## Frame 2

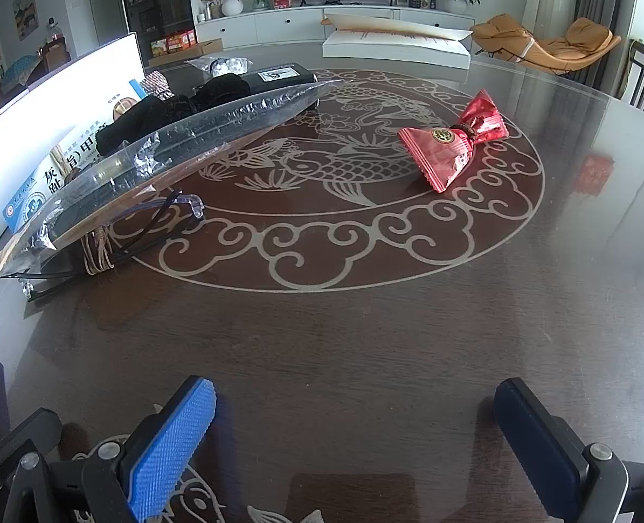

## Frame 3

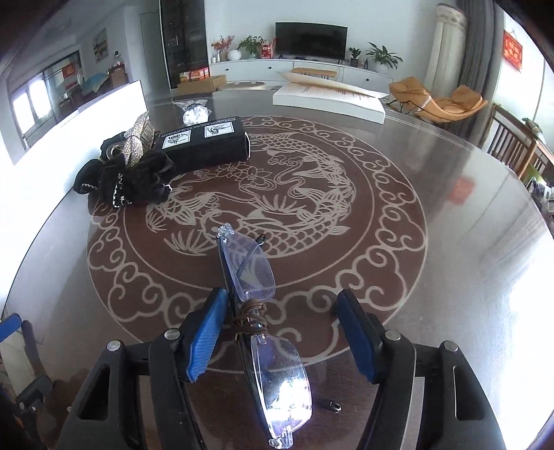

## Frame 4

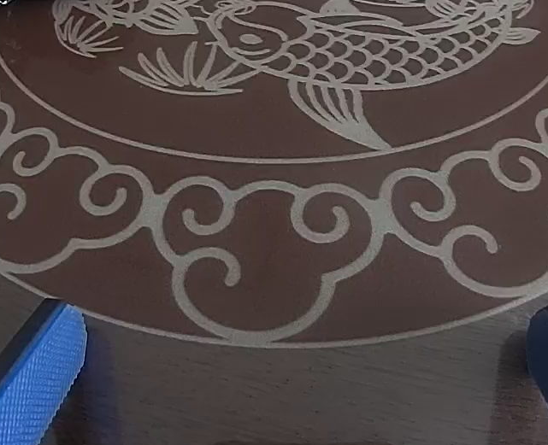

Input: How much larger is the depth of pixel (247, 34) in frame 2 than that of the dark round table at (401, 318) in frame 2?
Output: My estimate is 2248 mm.
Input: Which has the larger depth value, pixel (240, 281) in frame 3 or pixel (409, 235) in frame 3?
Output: My answer is pixel (409, 235) in frame 3.
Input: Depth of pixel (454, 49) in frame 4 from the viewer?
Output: Roughly 161 mm.
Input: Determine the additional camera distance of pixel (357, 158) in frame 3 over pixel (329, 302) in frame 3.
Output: Pixel (357, 158) in frame 3 is farther by 101 mm.
